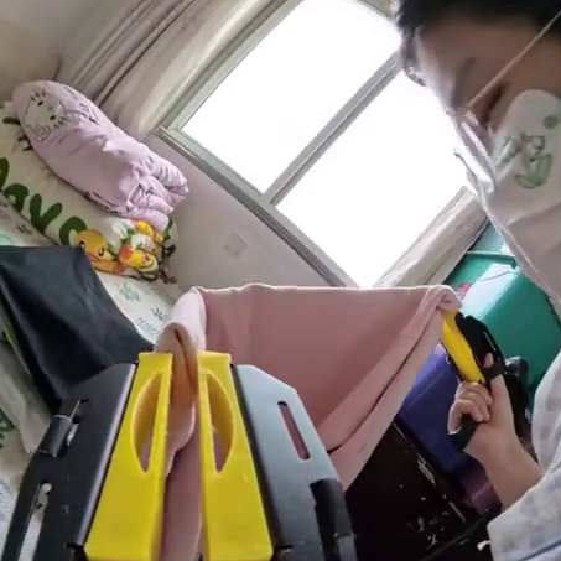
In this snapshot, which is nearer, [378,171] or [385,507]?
[385,507]

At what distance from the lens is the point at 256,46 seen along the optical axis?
1720mm

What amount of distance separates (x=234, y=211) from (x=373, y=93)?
0.953 m

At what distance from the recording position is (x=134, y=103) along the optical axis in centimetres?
143.8

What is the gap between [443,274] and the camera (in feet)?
4.343

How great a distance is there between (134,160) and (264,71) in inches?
43.67

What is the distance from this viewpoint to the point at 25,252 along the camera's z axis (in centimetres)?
50.5

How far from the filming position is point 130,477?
64 millimetres

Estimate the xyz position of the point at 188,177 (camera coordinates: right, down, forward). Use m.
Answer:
(-0.395, -0.480, 1.542)

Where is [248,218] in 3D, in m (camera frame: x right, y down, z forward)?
(-0.134, -0.275, 1.553)

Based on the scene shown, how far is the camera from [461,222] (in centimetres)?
133.9

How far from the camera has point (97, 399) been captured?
8.2 cm

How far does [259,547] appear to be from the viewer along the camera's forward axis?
55mm

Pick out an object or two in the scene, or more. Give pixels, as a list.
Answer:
- pink long sleeve [327, 347]
- window [327, 123]

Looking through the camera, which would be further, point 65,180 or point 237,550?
point 65,180

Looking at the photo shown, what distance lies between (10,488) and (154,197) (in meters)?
1.028

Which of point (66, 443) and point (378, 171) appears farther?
point (378, 171)

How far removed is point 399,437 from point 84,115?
4.846ft
